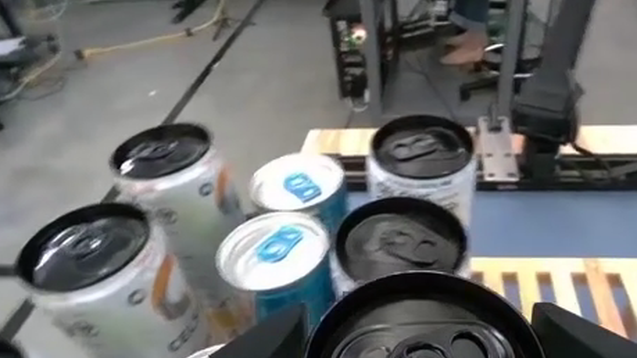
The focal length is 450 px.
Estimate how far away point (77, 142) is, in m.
2.460
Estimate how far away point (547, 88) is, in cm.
60.3
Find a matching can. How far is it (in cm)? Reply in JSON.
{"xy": [168, 163], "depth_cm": 23.5}
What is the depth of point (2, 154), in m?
2.412
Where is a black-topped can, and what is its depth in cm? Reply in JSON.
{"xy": [398, 235], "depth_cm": 18.8}
